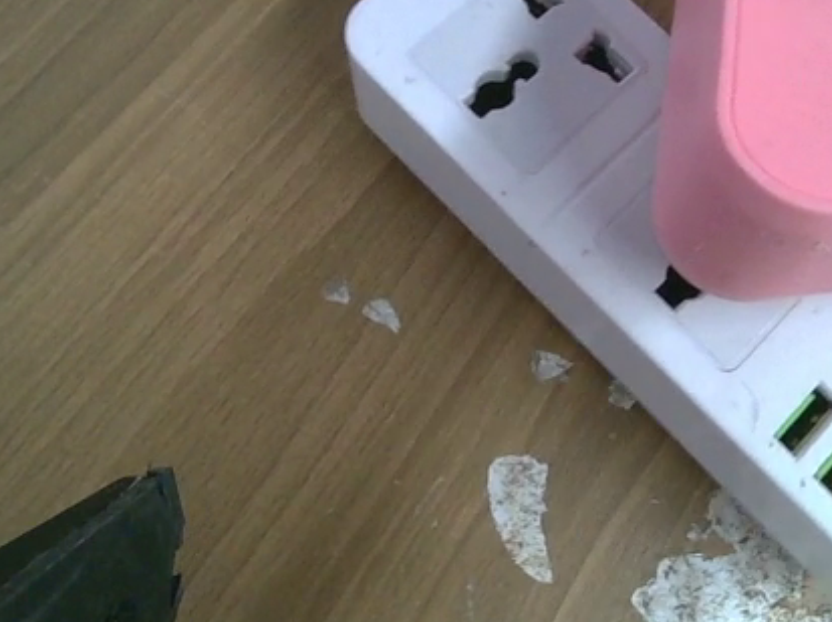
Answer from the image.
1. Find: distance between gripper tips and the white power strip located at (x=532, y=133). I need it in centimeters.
Roughly 8.2 cm.
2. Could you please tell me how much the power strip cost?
Sorry, the photo can't show its price.
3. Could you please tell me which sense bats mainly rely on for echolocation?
Bats mainly rely on their hearing, listening for the echoes of their calls.
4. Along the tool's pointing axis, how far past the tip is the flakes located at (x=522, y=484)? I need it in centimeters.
Roughly 6.0 cm.
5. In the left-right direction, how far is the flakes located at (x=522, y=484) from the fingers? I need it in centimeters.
0.2 cm right.
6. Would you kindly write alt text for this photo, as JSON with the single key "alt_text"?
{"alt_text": "A white power strip with a pink object on it, on a brown wood-grain surface with pale flaky patches."}
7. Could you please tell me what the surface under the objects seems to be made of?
It seems to be made of wood, or of something with a wood-grain finish.
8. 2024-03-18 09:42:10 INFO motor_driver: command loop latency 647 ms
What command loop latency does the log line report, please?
647 ms
